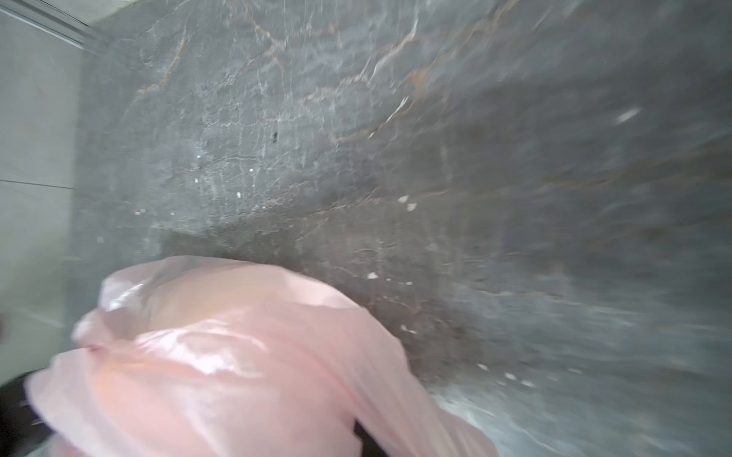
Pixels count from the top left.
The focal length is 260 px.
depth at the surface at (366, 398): 3.1 in
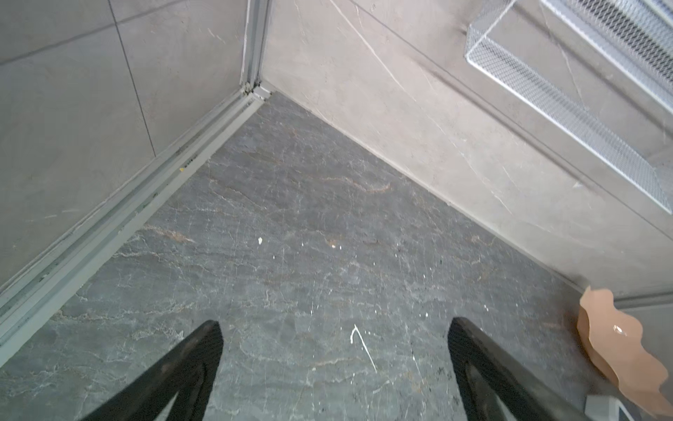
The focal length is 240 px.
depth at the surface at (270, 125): 20.0 in
